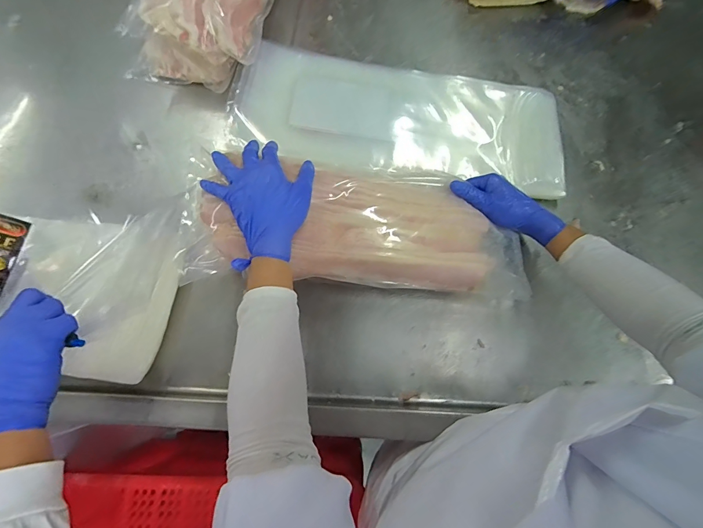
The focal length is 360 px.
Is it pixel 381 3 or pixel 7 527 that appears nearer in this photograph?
pixel 7 527

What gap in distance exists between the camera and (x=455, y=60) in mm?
610

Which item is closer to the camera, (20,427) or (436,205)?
(20,427)

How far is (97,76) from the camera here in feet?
2.150

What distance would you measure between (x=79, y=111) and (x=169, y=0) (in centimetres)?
24.4

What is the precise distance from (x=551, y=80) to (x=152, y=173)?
68.1cm

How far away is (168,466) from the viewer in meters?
0.692

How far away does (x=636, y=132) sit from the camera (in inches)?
23.30

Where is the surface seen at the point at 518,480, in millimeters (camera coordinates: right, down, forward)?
(103, 133, 220)

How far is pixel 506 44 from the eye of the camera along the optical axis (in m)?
0.629

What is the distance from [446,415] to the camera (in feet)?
1.430

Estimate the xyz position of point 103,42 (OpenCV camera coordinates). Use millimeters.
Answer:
(-471, -419, 678)

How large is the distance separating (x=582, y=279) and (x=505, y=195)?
0.462 feet

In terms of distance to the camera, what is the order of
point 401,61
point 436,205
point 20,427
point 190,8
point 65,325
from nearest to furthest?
point 20,427
point 65,325
point 436,205
point 190,8
point 401,61

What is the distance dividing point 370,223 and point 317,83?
0.284 metres

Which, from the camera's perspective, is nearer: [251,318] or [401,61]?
[251,318]

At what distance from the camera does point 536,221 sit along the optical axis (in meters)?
0.461

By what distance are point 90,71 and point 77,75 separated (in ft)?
0.072

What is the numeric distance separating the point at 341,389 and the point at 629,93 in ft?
2.254

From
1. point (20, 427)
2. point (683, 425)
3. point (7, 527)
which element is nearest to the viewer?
point (683, 425)

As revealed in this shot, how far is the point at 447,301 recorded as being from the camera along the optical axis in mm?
513

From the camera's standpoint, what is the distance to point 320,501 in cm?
25.0

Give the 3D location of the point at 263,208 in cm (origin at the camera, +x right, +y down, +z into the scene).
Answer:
(-9.7, -6.1, 39.2)
